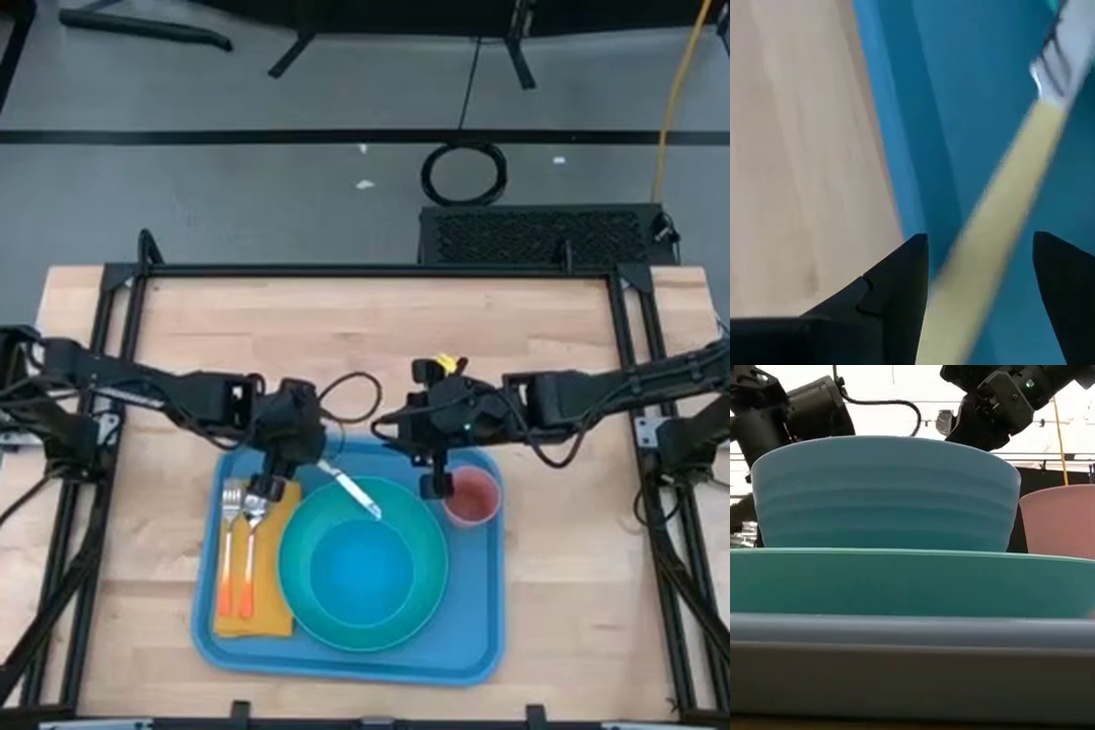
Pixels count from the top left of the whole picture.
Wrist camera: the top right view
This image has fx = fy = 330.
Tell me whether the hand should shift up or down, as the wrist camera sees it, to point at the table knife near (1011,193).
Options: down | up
up
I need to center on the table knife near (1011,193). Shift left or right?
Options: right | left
right
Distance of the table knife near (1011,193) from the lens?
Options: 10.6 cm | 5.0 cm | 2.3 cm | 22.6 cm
10.6 cm
